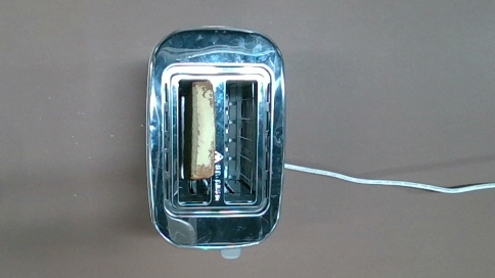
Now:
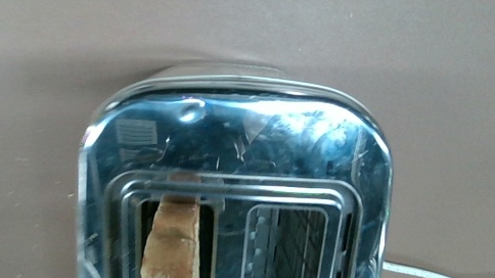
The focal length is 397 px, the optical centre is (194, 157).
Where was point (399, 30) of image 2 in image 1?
[298, 27]
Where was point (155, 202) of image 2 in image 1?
[183, 82]
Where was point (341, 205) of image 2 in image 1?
[264, 79]
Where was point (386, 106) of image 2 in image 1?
[297, 70]
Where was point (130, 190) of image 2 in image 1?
[173, 76]
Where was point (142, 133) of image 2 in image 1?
[178, 47]
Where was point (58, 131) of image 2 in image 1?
[105, 93]
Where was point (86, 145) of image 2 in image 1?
[153, 55]
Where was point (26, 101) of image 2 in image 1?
[85, 76]
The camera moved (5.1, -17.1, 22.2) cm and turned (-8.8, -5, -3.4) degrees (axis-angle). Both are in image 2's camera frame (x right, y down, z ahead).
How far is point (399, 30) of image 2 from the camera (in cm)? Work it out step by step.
In image 1: (298, 27)
Lens distortion: small
With the camera's turn undone = (298, 27) rotated by (8.8, 5, 3.4) degrees = (355, -41)
Shift in y = -41 - 30 = -71 px
Pixels from centre = -41 - 157 = -198 px
Depth = (focal length · move down - pixels from centre · move ahead) / shift = (397 · (-17.1) - (-198) · 22.2) / (-71) = (-6788.7 - (-4395.6)) / (-71) = -2393.1 / (-71) = 33.7 cm
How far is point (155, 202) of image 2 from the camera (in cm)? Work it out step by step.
In image 1: (183, 82)
Lens distortion: small
With the camera's turn undone = (183, 82) rotated by (8.8, 5, 3.4) degrees = (225, 17)
Shift in y = 17 - 202 = -185 px
Pixels from centre = 17 - 157 = -140 px
Depth = (focal length · move down - pixels from centre · move ahead) / shift = (397 · (-17.1) - (-140) · 22.2) / (-185) = (-6788.7 - (-3108)) / (-185) = -3680.7 / (-185) = 19.9 cm
